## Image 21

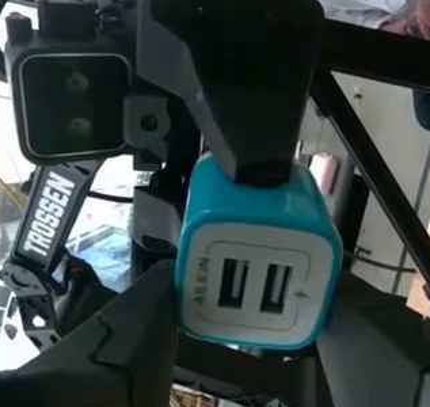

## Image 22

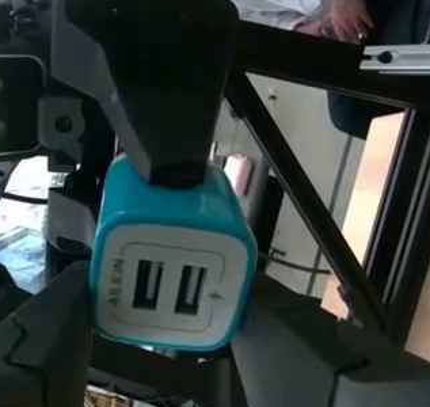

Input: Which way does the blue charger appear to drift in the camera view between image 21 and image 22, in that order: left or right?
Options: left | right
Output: left
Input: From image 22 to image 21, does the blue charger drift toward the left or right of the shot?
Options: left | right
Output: right
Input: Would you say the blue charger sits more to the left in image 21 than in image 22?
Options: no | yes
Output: no
